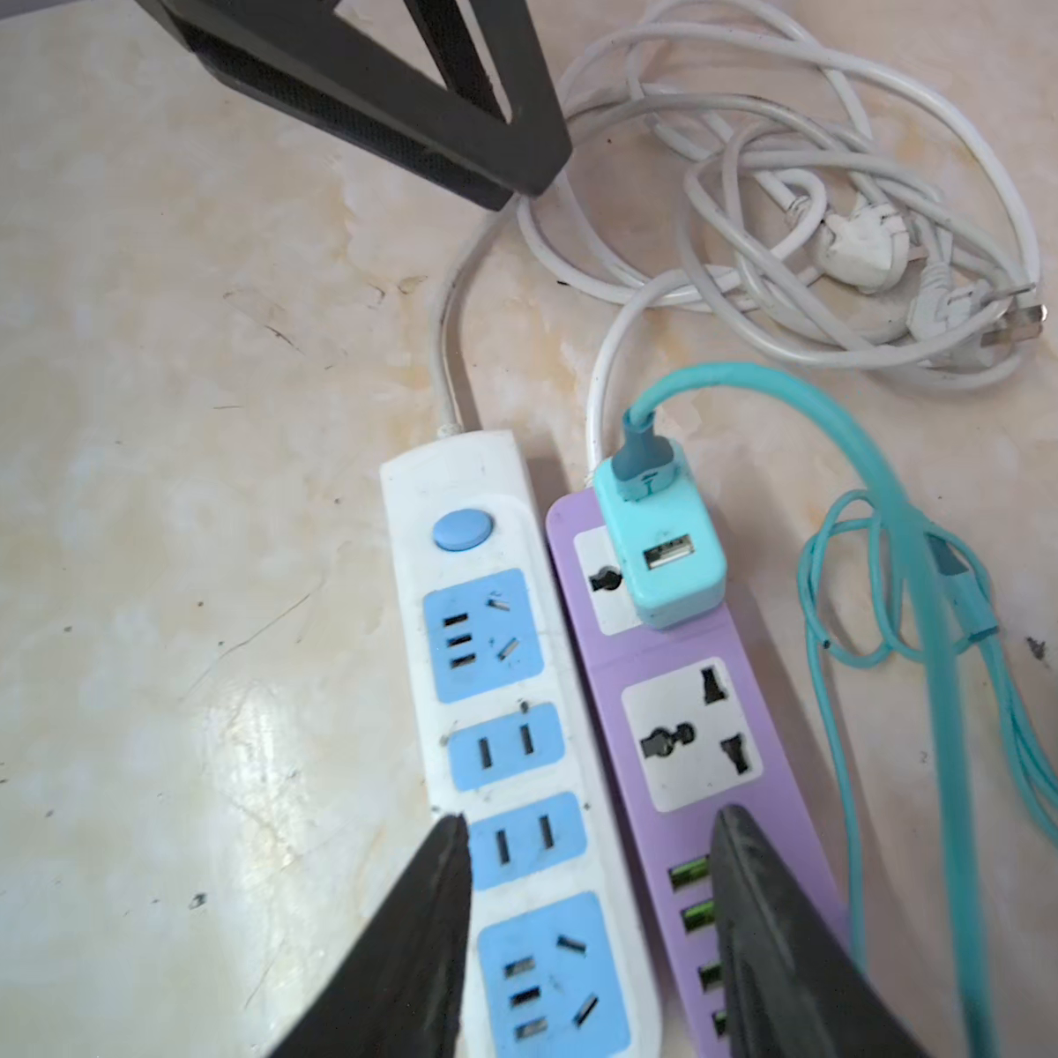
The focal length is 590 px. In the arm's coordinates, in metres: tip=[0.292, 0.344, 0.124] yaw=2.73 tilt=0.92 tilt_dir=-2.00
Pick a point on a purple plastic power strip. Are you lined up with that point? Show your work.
Purple plastic power strip: at (691, 733)
Going straight down, the gripper lands at: (578, 828)
Offset right in the picture ≈ 0.033 m
Offset up in the picture ≈ 0.023 m
Picture right, in the arm's axes = (cos(yaw), sin(yaw)) = (cos(2.73), sin(2.73)) = (-0.916, 0.400)
Picture up, in the arm's axes = (-sin(yaw), cos(yaw)) = (-0.400, -0.916)
Move = offset right × picture right + offset up × picture up = 0.033 × (-0.916, 0.400) + 0.023 × (-0.400, -0.916) = (-0.039, -0.008) m
Target = tip + move = (0.292, 0.344) + (-0.039, -0.008) = (0.253, 0.336) m
Distance to move = √((-0.039)² + (-0.008)²) = 0.040 m
Lined up (within 0.02 m)? 0.040 ≥ 0.02, so no
